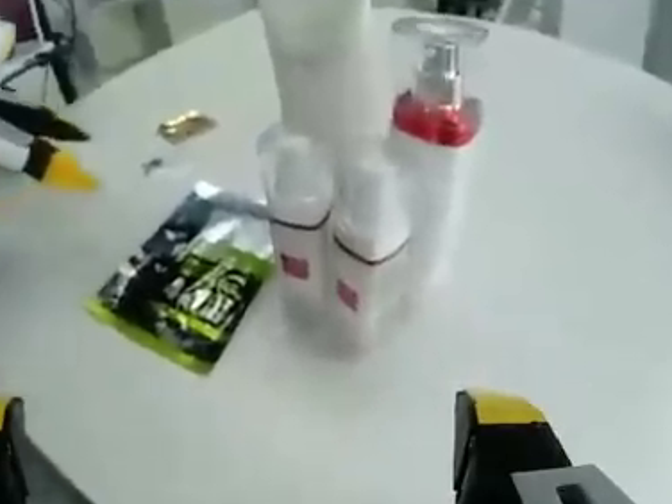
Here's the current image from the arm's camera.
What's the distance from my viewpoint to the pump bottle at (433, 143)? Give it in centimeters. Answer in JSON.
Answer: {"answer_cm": 15.7}
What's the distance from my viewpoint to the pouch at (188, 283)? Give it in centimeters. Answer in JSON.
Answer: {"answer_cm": 25.1}
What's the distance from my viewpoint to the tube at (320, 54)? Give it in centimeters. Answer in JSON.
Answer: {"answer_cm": 16.3}
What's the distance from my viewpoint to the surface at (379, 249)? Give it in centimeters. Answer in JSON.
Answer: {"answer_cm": 15.7}
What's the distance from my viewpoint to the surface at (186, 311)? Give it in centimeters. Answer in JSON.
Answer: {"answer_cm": 23.4}
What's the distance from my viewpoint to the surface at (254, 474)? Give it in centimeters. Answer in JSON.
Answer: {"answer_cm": 16.8}
